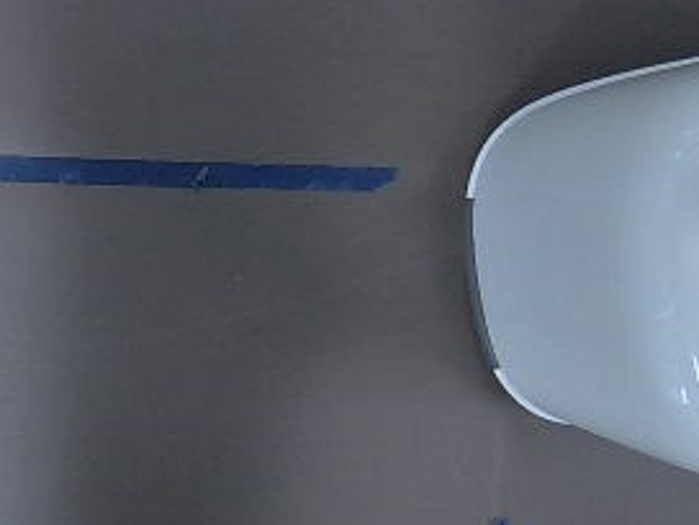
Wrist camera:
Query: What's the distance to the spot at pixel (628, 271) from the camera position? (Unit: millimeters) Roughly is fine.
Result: Roughly 366 millimetres.
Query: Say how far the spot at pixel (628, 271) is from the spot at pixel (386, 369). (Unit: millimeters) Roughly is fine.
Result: They're about 152 millimetres apart.
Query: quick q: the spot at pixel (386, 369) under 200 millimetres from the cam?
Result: No.
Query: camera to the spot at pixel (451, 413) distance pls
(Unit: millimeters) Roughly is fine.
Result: Approximately 504 millimetres.
